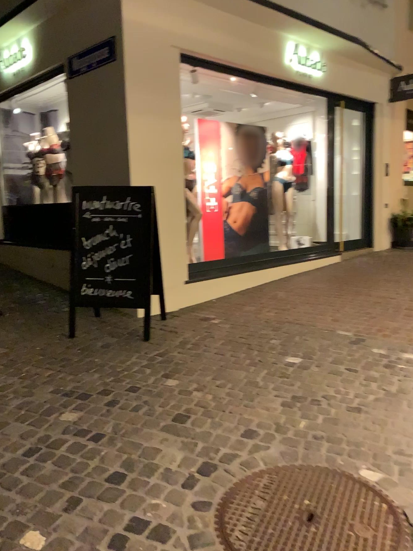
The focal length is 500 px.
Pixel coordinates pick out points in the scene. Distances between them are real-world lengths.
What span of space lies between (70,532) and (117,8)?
4058 mm

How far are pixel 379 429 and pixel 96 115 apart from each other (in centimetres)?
372

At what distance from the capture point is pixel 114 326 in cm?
431

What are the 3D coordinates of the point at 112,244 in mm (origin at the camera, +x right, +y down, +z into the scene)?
(-758, -251, 4001)

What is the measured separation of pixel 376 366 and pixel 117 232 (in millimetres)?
2197

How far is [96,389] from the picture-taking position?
308 cm

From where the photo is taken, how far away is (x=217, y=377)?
323 centimetres

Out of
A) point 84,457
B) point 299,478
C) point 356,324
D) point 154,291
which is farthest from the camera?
point 154,291

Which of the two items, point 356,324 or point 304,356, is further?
point 356,324

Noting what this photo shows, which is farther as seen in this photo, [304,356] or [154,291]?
[154,291]

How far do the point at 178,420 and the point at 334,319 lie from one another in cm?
218

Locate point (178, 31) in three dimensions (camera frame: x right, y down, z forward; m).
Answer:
(-0.27, -2.35, 4.70)

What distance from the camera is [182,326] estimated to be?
435 cm

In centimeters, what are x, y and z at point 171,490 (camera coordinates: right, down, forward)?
(-15, 91, 213)

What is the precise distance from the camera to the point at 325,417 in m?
2.69

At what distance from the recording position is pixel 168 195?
4.79 m

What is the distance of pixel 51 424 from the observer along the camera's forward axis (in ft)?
8.76

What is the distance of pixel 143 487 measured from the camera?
214 cm

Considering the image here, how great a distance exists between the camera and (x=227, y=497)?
81.6 inches

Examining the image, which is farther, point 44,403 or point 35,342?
point 35,342

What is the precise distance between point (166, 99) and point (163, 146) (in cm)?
45

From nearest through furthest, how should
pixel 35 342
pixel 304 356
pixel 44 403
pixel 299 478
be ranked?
pixel 299 478, pixel 44 403, pixel 304 356, pixel 35 342

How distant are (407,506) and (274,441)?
69cm
